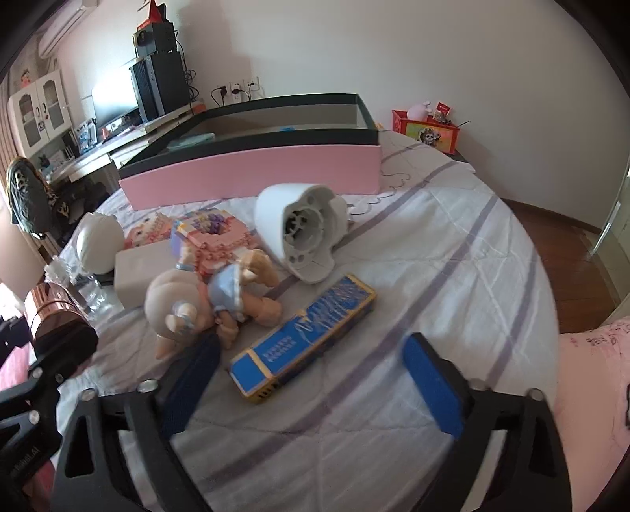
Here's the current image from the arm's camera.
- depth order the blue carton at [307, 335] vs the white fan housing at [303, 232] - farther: white fan housing
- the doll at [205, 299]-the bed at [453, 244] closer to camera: doll
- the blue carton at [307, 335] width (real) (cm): 2.1
